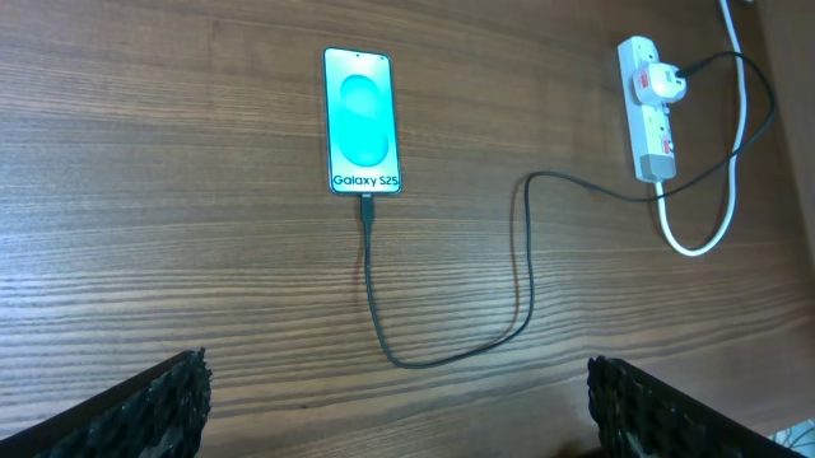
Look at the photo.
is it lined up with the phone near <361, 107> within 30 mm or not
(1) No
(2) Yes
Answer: (1)
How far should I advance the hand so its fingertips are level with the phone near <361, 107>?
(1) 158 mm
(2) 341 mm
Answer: (2)
